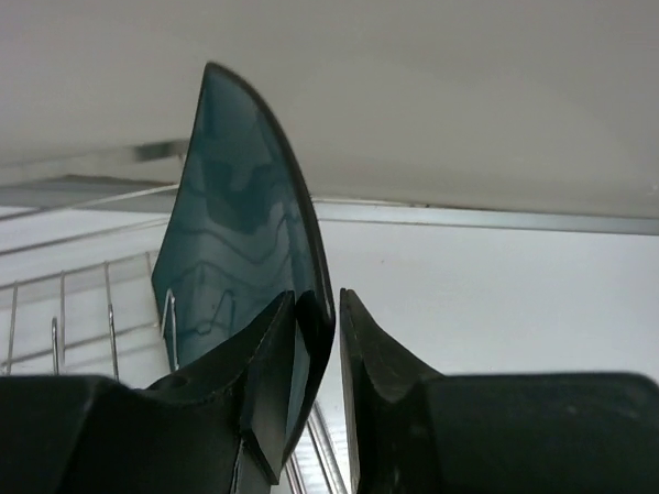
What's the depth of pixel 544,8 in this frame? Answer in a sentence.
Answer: Along the camera's viewing axis, pixel 544,8 is 30.1cm out.
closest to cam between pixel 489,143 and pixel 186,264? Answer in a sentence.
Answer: From the camera's viewpoint, the closer of pixel 489,143 and pixel 186,264 is pixel 186,264.
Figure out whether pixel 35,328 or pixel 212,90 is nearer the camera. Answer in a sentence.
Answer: Pixel 212,90 and pixel 35,328 differ in depth, and the closer of them is pixel 212,90.
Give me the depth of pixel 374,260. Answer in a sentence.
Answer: In camera coordinates, pixel 374,260 has a depth of 37.9cm.
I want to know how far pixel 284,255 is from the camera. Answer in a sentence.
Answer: The distance between the camera and pixel 284,255 comes out to 15.1cm.
